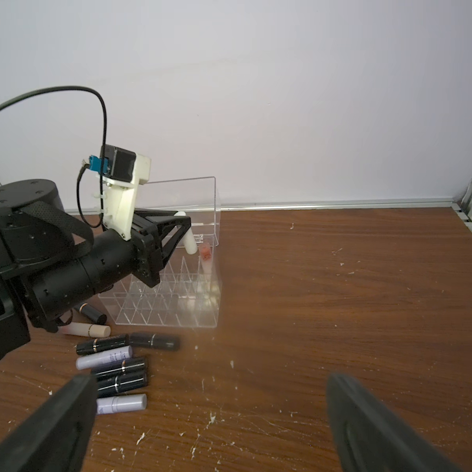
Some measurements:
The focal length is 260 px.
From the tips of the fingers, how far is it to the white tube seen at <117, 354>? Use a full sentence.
The white tube seen at <117, 354> lies roughly 34.8 centimeters from the fingertips.
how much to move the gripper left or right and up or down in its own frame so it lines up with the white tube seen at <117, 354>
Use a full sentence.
To center the white tube seen at <117, 354> on the tool axis, the gripper moves 12.6 centimeters to the left and 23.9 centimeters down.
